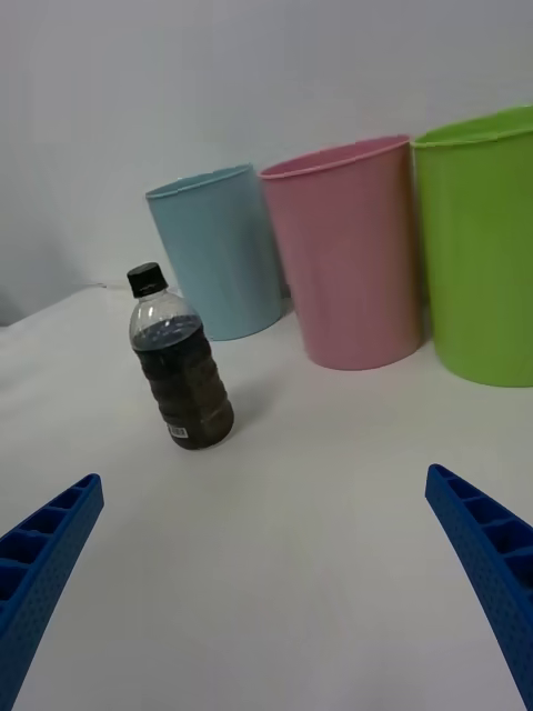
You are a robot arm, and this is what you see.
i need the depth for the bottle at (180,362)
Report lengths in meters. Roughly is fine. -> 0.39
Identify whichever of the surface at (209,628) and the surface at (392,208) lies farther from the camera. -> surface at (392,208)
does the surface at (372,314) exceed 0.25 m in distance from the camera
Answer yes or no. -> Yes.
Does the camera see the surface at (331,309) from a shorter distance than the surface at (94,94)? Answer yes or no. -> Yes.
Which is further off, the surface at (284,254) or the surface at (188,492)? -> surface at (284,254)
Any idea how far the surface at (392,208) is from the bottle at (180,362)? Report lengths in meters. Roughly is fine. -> 0.25
